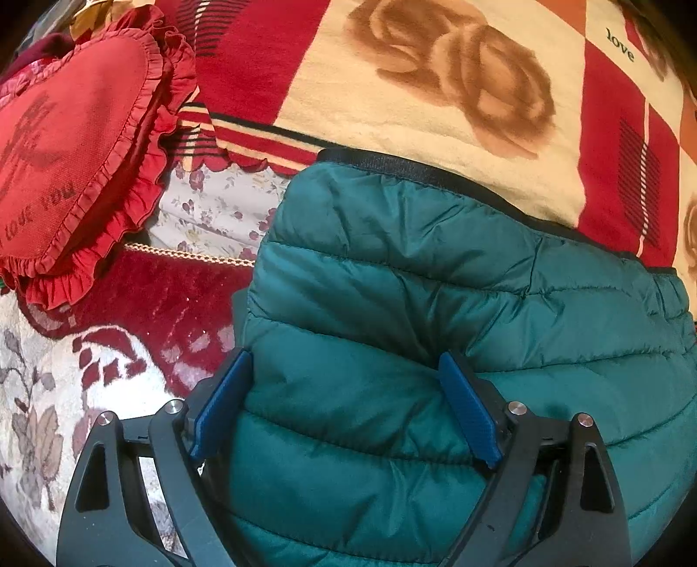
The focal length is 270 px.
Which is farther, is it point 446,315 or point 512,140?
point 512,140

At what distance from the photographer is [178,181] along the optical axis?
0.216 metres

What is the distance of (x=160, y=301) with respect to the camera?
0.207 m

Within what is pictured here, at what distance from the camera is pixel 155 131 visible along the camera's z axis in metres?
0.187

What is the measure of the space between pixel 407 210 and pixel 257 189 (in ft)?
0.494

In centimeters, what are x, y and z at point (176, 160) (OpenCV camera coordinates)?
(-16.8, -12.5, 20.8)

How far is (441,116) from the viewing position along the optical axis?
6.79 inches

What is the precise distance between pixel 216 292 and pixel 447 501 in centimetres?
22.2

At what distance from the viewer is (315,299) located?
111mm

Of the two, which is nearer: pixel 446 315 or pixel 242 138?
pixel 446 315

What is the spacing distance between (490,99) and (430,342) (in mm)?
208

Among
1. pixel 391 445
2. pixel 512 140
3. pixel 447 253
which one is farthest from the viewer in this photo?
pixel 512 140

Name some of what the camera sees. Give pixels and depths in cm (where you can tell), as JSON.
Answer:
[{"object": "teal quilted puffer jacket", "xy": [435, 305], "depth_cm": 11.4}, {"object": "red heart-shaped cushion", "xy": [73, 144]}, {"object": "patterned bedspread", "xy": [52, 392]}, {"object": "red-and-cream rose blanket", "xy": [414, 87], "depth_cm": 17.0}]

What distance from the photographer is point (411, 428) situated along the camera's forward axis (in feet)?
0.303

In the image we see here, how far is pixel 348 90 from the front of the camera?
17.5 centimetres

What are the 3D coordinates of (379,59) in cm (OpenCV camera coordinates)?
(2.9, -19.1, 16.6)

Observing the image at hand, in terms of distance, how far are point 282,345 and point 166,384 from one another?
0.118m

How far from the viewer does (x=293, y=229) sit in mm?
118
